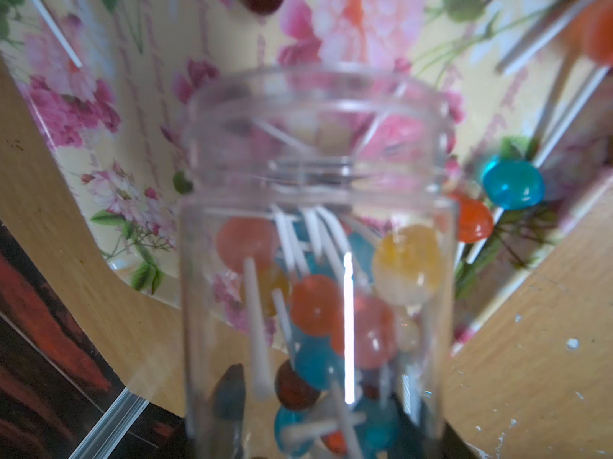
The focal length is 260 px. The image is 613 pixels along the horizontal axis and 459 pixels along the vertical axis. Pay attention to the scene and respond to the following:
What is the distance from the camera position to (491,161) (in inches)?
3.13

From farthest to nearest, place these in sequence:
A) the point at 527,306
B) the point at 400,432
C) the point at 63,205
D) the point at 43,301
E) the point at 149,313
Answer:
the point at 43,301 > the point at 149,313 > the point at 63,205 > the point at 527,306 > the point at 400,432

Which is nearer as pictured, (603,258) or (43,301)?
(603,258)

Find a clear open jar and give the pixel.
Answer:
(313,238)

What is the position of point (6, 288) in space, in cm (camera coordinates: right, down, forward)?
(-30.5, 5.7, 26.4)

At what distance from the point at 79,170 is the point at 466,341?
20.6 centimetres

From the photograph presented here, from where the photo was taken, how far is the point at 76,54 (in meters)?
0.103

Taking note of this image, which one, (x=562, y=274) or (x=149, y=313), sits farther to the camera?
(x=149, y=313)

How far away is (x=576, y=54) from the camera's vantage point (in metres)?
0.061

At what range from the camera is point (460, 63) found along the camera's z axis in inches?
2.73

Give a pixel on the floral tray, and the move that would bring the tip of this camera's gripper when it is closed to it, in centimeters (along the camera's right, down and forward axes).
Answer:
(122, 131), offset (-8.4, -9.3, 2.3)

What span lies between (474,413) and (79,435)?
1.830 feet

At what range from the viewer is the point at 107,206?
149 mm

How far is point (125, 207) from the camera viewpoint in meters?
0.149

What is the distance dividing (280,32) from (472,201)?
7.9cm

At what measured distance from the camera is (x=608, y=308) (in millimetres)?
97

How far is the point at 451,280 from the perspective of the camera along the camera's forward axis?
111 mm

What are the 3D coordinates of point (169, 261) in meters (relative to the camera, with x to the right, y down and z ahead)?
(-0.087, 0.019, 0.165)
